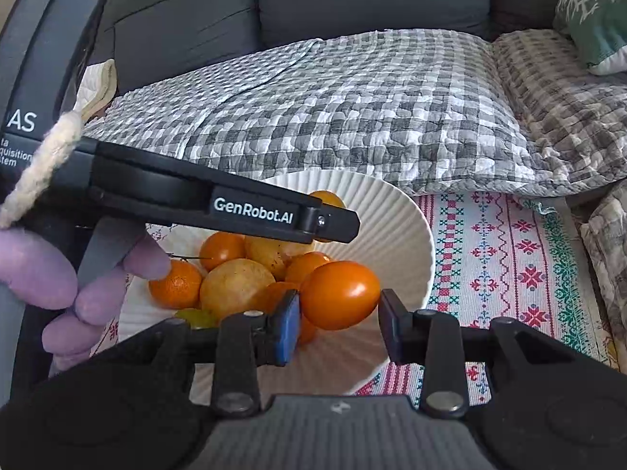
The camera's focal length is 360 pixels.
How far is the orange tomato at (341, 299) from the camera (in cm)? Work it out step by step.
Actual size ≈ 2.7 cm
Edge pixels: (329, 262), (350, 326)
Apparent size = √((350 - 329)² + (326 - 262)²) = 67 px
Distance = focal length · actual size / apparent size = 360 · 2.7 / 67 = 14.5 cm
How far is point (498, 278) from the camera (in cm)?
20.9
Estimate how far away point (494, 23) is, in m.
0.60
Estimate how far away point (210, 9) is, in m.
0.81
